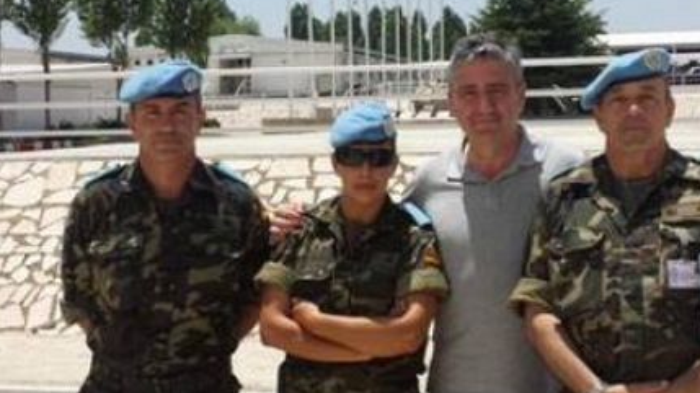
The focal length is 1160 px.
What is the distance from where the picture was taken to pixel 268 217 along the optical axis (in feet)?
10.8

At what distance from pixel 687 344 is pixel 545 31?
31599mm

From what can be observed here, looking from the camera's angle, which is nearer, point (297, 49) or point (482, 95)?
point (482, 95)

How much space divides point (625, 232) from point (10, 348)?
661cm

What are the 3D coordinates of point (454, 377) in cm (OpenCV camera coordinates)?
(27, 47, 304)

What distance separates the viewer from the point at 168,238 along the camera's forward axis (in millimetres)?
3143

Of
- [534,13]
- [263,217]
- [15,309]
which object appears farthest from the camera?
[534,13]

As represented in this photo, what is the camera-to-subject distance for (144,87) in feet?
10.3

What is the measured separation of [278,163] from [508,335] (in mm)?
7682

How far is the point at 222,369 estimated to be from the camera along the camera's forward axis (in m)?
3.23

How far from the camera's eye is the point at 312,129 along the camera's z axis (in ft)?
53.9

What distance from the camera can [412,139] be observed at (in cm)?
1451

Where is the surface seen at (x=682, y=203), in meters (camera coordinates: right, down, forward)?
(0.79, 0.02, 2.72)

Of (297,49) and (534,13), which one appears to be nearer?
(534,13)

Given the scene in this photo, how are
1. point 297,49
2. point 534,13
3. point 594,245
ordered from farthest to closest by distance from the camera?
1. point 297,49
2. point 534,13
3. point 594,245

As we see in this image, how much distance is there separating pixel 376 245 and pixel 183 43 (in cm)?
5114

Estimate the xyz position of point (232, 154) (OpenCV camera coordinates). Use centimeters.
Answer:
(-114, -42, 1146)

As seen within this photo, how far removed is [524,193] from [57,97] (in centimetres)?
4369

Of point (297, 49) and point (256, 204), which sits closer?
point (256, 204)

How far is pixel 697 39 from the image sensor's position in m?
71.4

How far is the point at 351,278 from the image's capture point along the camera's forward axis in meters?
3.00

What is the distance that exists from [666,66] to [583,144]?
1017cm

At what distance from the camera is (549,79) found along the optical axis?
2995 centimetres
